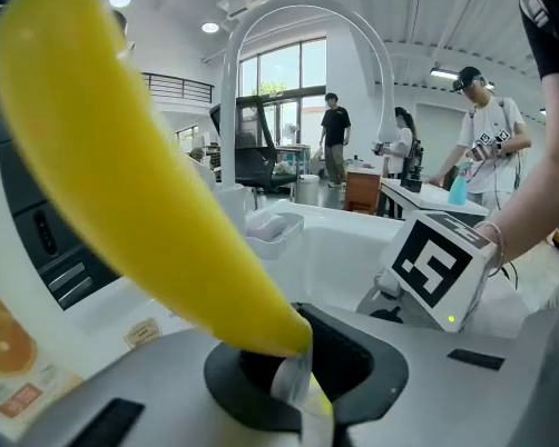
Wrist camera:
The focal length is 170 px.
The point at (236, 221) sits 17.6 centimetres from the camera.
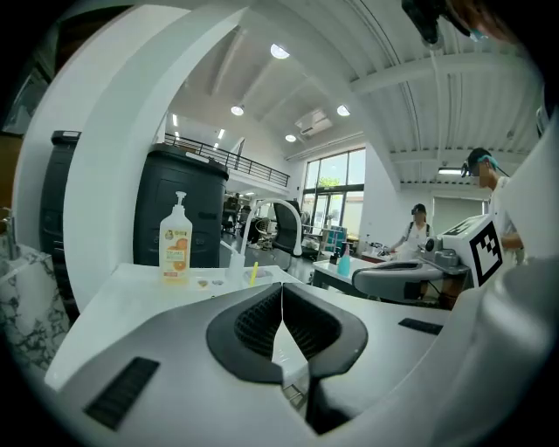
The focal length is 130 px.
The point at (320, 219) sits 589.0 centimetres from the camera.
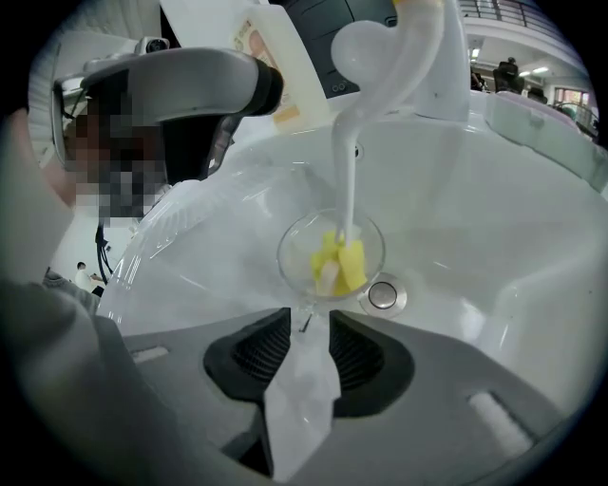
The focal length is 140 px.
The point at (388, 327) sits 7.1 centimetres from the camera.
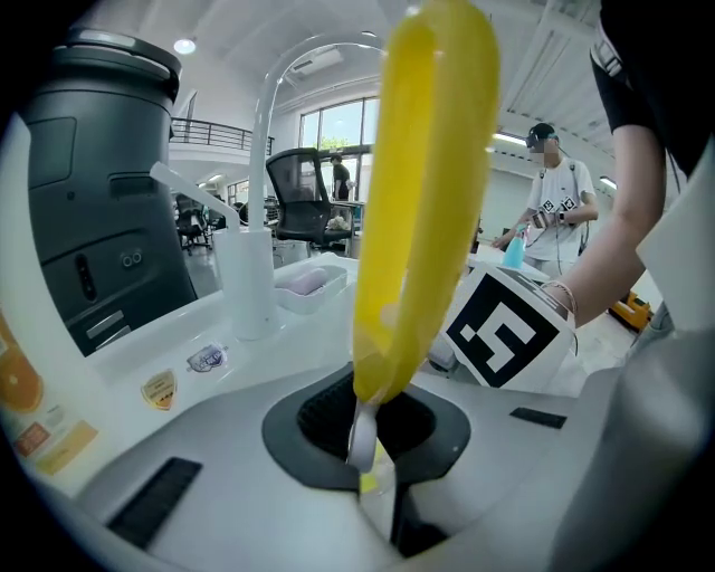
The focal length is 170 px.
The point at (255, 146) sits 11.7 centimetres from the camera.
